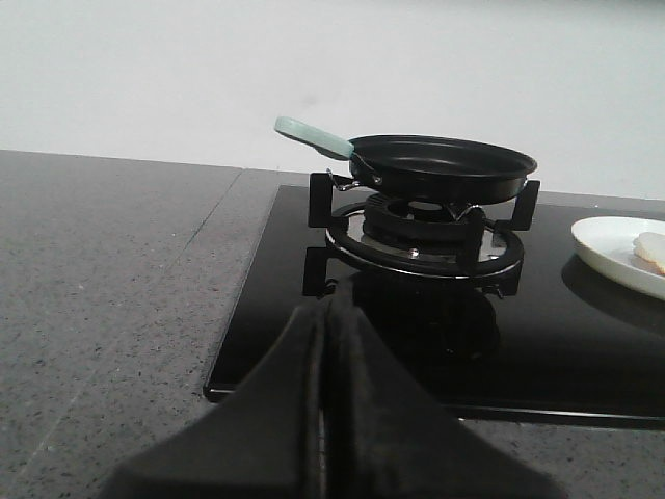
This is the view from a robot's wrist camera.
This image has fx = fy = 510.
Operator: Camera-to-point at [27, 344] range? I need it in inches.
Robot: 11.1
Operator: Please report the distance between the lens and the point at [67, 326]. I need it in inches.
Robot: 11.9
Operator: Which is closer to the camera if you compare the point at [630, 325] and the point at [255, 32]?
Robot: point at [630, 325]
Operator: How far does the camera sit from the point at [415, 66]? I need it in inches.
Robot: 26.9
